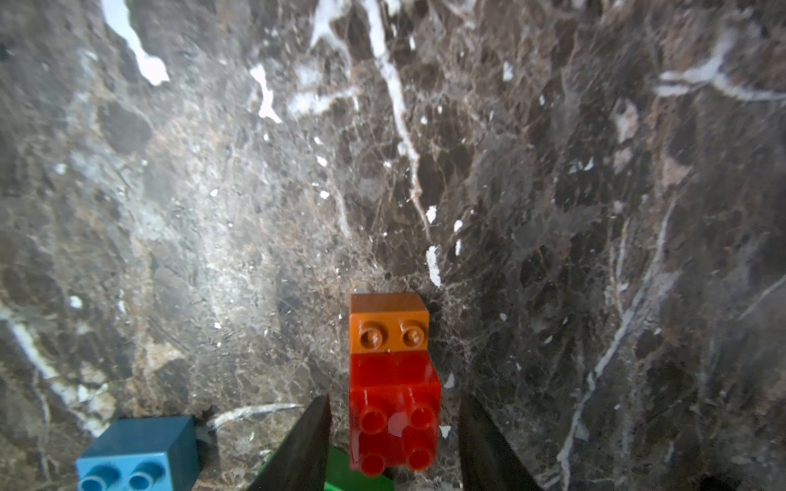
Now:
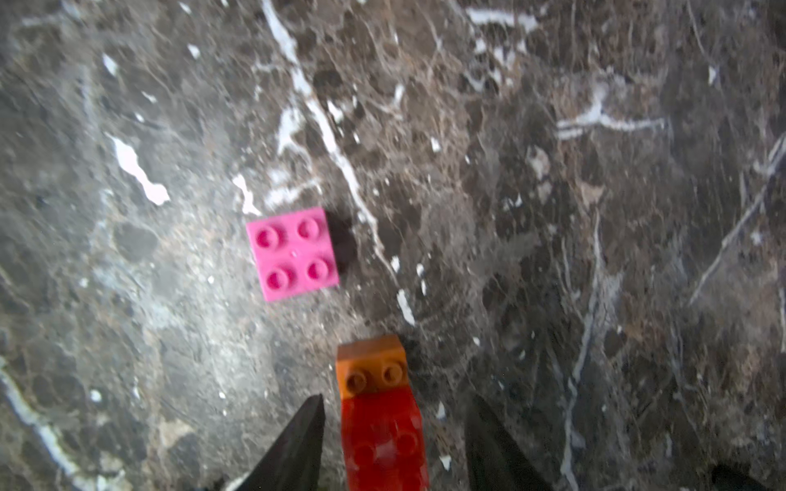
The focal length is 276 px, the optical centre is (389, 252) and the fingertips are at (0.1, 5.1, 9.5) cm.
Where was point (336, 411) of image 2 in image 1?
[340, 363]
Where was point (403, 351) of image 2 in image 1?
[427, 314]
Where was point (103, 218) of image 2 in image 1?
[84, 89]
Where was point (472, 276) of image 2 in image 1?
[515, 244]
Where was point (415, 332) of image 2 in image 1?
[439, 295]
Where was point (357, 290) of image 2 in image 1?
[382, 237]
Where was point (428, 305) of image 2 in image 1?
[459, 268]
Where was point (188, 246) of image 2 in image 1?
[188, 147]
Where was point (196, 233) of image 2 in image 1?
[200, 132]
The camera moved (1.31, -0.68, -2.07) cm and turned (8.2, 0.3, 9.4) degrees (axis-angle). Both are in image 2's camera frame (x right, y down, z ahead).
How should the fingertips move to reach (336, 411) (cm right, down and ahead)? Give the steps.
Same point in image 1: (340, 363)
Lens distortion: small
With the camera's turn undone = (340, 363) rotated by (-8.2, -0.3, -9.4) degrees = (358, 419)
Parallax in x = 358 − 336 = 22 px
Pixels from centre = 358 − 389 = -31 px
Depth = (focal length × move right − pixels from centre × move ahead) / parallax = (276 × 1.31 − (-31) × (-2.07)) / 22 = (361.56 − 64.17) / 22 = 297.39 / 22 = 13.5 cm
Right of the camera ≈ -2.6 cm
Down from the camera ≈ 7.3 cm
From the fingertips = (right, down, depth) − fingertips = (-2.6, 7.3, 13.5) − (0.1, 5.1, 9.5) = (-2.7, 2.2, 4.0) cm
Would the fingertips close on that exact spot? no
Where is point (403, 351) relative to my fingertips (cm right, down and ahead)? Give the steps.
Same point in image 1: (427, 314)
Lens distortion: small
With the camera's turn undone = (427, 314) rotated by (-8.2, -0.3, -9.4) degrees = (440, 350)
Parallax in x = 440 − 403 = 37 px
Pixels from centre = 440 − 389 = 51 px
Depth = (focal length × move right − pixels from centre × move ahead) / parallax = (276 × 1.31 − 51 × (-2.07)) / 37 = (361.56 − (-105.57)) / 37 = 467.13 / 37 = 12.6 cm
Right of the camera ≈ 0.6 cm
Down from the camera ≈ 4.2 cm
From the fingertips = (right, down, depth) − fingertips = (0.6, 4.2, 12.6) − (0.1, 5.1, 9.5) = (0.5, -0.9, 3.1) cm
Would the fingertips close on that exact spot? no
